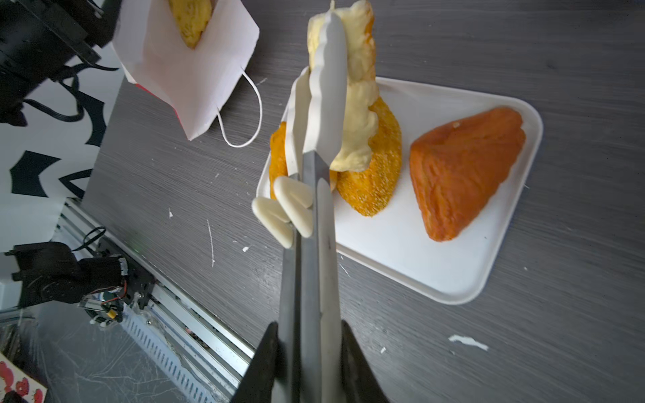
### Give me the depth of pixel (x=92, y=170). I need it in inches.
Around 22.4 inches.

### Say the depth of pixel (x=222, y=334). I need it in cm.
I'd say 35.9 centimeters.

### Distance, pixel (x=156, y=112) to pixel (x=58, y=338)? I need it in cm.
It comes to 54.1 centimeters.

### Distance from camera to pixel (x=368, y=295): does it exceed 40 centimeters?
No.

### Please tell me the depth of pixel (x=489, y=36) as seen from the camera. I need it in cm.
Its depth is about 26.8 centimeters.

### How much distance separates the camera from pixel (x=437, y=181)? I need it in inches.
That's 9.1 inches.

